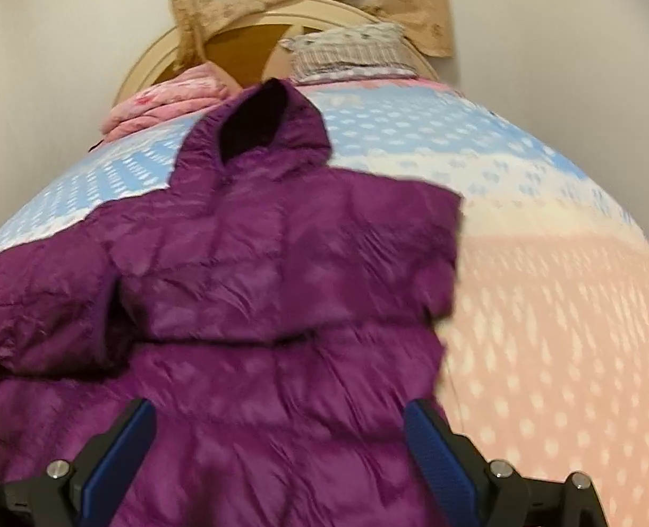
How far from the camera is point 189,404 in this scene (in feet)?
0.513

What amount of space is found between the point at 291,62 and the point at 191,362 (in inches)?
66.31

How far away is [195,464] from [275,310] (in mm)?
106

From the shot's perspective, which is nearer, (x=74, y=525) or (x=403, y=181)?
(x=74, y=525)

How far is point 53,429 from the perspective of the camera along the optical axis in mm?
130

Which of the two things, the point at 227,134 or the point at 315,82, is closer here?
the point at 227,134

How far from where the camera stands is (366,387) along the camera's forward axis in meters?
0.150

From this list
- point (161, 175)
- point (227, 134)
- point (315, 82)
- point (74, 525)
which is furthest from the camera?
point (315, 82)

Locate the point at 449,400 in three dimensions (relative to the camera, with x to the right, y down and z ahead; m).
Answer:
(0.073, 0.074, 0.164)

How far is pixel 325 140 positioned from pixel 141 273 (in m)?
0.316

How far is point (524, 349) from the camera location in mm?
183

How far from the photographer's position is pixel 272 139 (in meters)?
0.492

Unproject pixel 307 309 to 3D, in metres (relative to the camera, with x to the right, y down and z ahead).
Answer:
(-0.010, 0.027, 0.192)

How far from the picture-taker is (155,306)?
0.206 metres

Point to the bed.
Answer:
[579,352]

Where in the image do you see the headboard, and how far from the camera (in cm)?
[233, 39], 134.9 cm

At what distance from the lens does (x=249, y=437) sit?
0.142 metres

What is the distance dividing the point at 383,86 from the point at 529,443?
3.867ft

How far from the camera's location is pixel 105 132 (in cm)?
114.9
